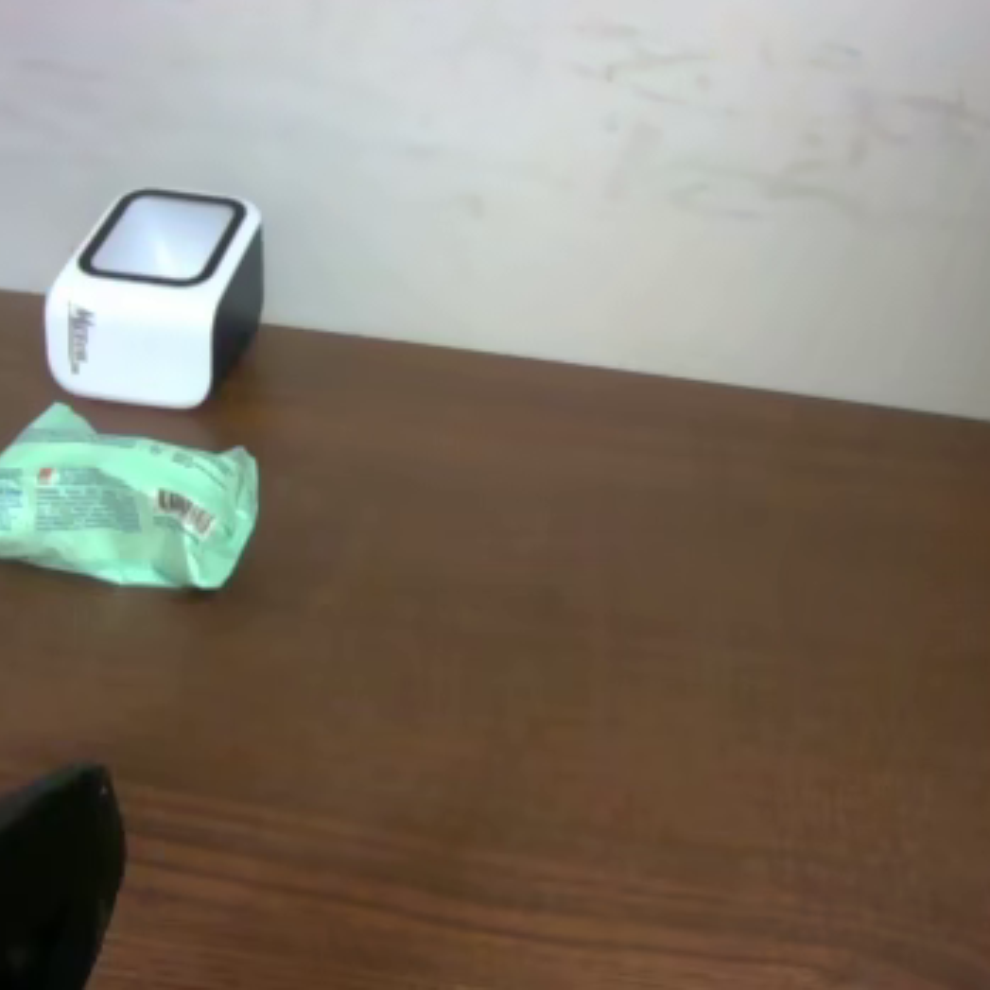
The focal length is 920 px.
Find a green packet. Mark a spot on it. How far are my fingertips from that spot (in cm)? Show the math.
Where the fingertips would meet: pixel (562, 814), depth ~ 9.5 cm
Green packet: pixel (123, 509), depth ~ 35.4 cm
Ahead = object depth - fingertip depth = 35.4 - 9.5 = 25.9 cm
Right of the fingertips ~ -17.0 cm
Down from the fingertips ~ -2.2 cm
Straight-line distance = sqrt(ahead**2 + right**2 + down**2) = sqrt(25.9**2 + (-17.0)**2 + (-2.2)**2) = 31.1 cm
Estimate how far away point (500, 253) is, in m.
0.596
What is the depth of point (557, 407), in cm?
56.5
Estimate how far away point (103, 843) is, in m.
0.092
